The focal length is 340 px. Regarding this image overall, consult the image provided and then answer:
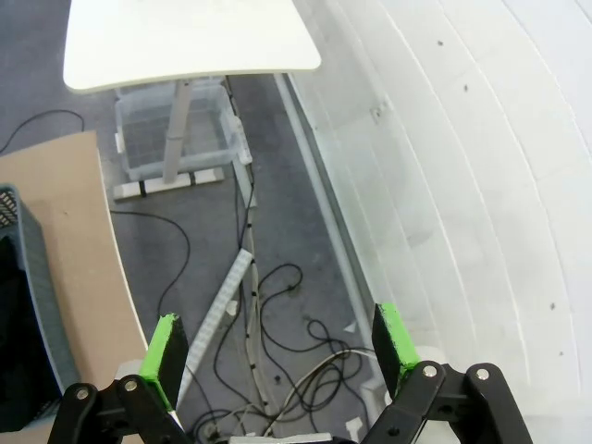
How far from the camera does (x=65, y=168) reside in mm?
463

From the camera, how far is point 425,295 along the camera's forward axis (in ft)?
4.14

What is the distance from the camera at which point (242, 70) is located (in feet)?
2.16

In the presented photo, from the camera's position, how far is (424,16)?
91.9 cm

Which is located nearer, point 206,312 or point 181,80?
point 181,80

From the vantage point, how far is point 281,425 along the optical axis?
1.31 meters

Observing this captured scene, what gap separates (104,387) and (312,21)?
1.69 m

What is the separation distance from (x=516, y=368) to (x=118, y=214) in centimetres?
165.2

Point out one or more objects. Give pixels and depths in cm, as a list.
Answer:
- floor (278, 185): 161.3 cm
- white wall (462, 166): 98.5 cm

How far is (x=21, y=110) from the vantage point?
3.864 feet

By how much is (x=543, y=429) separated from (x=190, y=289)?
4.929 feet

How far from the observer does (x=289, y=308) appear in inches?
58.04

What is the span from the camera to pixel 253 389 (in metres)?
1.32

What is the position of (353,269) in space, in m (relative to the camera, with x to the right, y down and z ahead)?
(0.281, 0.187, 1.609)

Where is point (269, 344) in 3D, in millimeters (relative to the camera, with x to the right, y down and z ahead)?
(-115, 492, 1398)

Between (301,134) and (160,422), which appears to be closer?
(160,422)

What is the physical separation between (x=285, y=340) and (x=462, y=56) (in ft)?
4.28

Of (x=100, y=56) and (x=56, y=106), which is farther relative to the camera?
(x=56, y=106)
